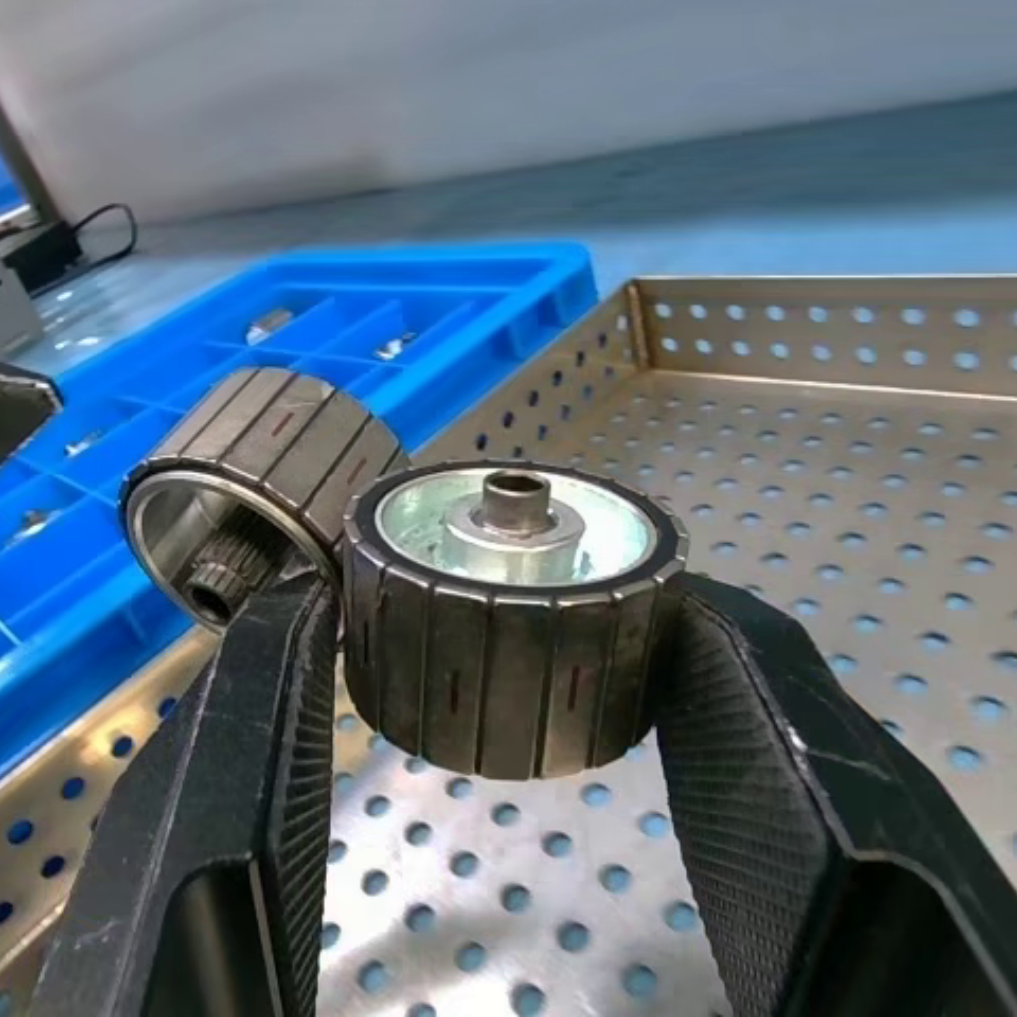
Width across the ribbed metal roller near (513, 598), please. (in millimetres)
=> My estimate is 32 mm.
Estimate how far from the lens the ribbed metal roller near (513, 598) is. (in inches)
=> The ribbed metal roller near (513, 598) sits about 3.0 in away.
